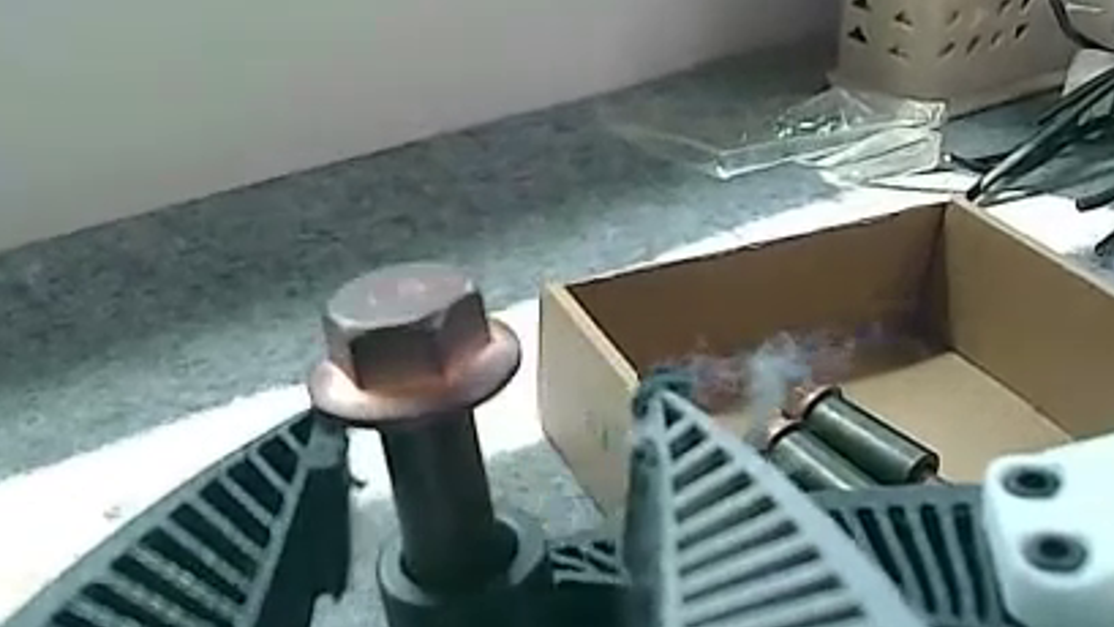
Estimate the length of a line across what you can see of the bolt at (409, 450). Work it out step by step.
Real span ≈ 3.1 cm
Edge pixels: (405, 566), (418, 264)
Span in pixels = √((418 - 405)² + (566 - 264)²) = 302 px
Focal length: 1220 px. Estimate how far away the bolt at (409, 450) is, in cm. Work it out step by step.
Depth = focal length · real span / span in pixels = 1220 · 3.1 / 302 = 12.5 cm
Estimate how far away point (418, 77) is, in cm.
56.1
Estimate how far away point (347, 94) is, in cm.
54.5
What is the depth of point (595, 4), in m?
0.595
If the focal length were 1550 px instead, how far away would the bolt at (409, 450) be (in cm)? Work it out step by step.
Depth = focal length · real span / span in pixels = 1550 · 3.1 / 302 = 15.9 cm
